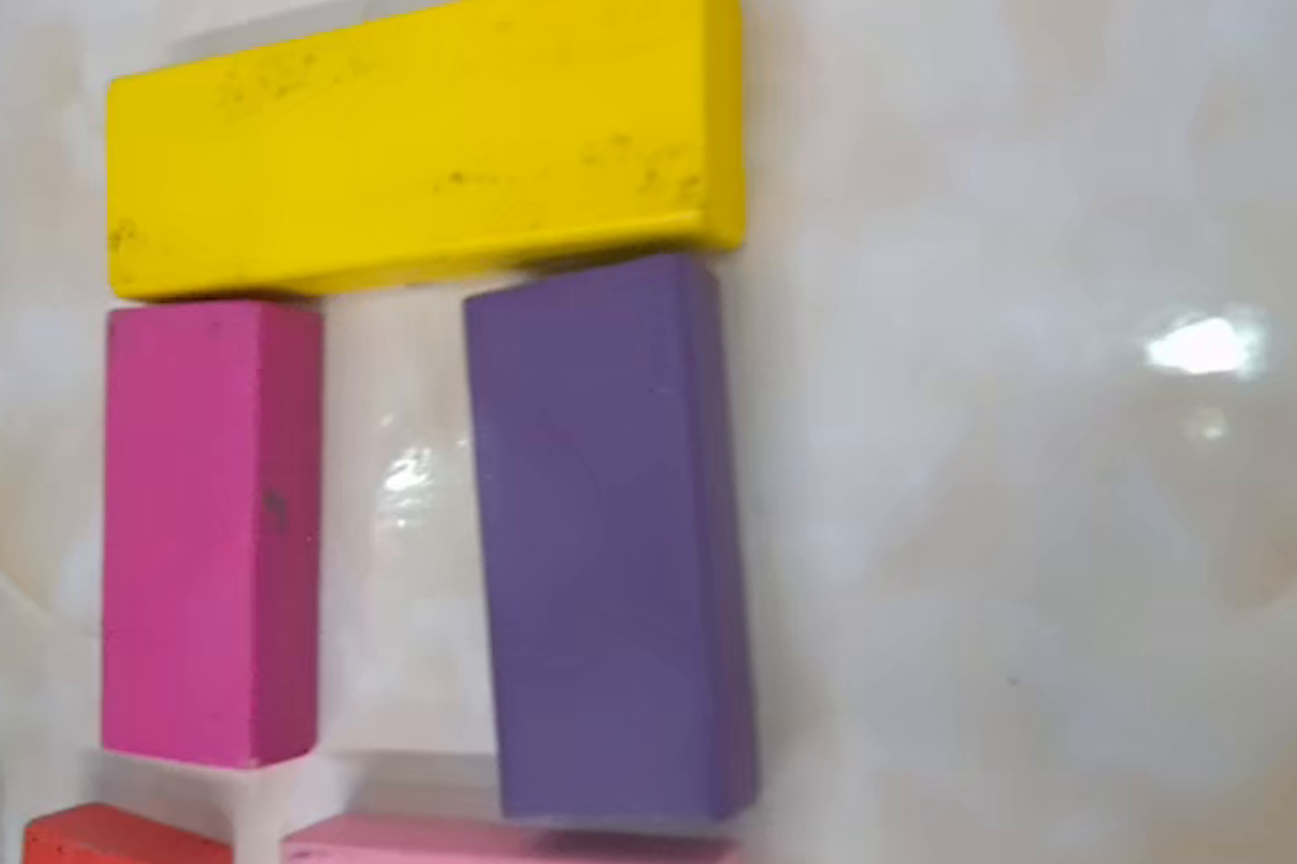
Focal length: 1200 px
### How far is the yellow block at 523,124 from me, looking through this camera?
14.7 cm or so.

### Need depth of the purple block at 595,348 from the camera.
I'd say 14.2 cm.

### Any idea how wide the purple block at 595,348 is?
Close to 3.0 cm.

